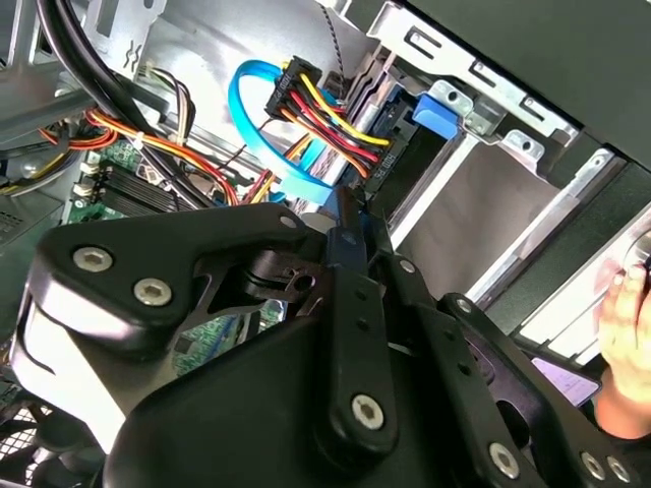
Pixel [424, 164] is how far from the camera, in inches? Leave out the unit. 6.5
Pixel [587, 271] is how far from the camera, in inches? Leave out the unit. 14.6
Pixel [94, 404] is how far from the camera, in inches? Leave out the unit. 2.6
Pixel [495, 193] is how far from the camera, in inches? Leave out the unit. 9.1
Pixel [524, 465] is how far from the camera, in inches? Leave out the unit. 2.6
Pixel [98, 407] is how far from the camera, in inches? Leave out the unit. 2.6
